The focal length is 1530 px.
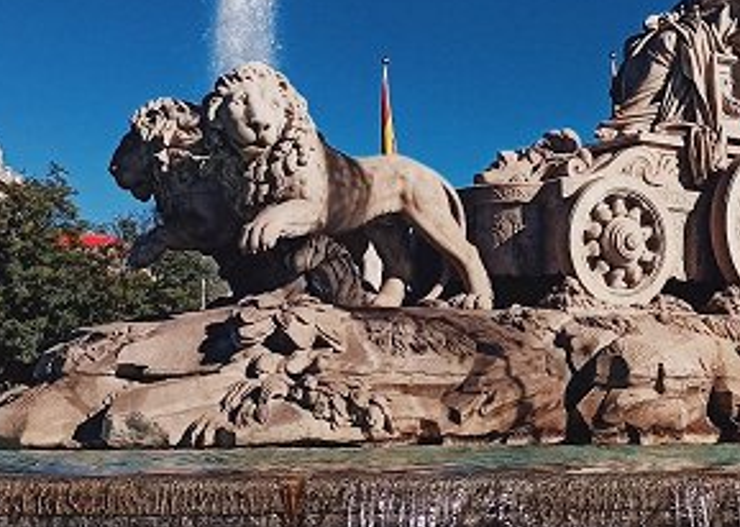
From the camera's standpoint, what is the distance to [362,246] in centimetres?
1547

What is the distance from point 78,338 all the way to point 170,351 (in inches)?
40.8

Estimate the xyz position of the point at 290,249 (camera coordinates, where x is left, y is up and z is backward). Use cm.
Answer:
(76, 14, -1503)

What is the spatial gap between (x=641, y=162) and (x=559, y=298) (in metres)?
1.93

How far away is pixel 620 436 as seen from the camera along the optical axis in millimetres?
13593

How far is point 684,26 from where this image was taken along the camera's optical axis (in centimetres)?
1681

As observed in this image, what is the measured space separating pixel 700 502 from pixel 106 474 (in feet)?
10.5

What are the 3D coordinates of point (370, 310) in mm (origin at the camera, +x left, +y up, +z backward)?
(-8, -427, -13985)

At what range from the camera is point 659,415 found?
1364 cm

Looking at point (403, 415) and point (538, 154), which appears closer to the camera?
point (403, 415)

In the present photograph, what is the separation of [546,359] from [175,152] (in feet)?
13.5

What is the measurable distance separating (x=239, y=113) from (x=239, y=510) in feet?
23.0

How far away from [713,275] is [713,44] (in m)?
2.63

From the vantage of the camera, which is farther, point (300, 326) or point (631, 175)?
point (631, 175)

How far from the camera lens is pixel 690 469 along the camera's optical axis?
27.2 feet

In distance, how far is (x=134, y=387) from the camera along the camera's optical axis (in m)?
13.0

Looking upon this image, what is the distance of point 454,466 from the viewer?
9151 mm

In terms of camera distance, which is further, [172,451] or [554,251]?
[554,251]

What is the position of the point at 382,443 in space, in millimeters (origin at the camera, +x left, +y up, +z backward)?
(-115, -1503, -12906)

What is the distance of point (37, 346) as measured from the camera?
3344 centimetres

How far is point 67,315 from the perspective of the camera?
113 ft
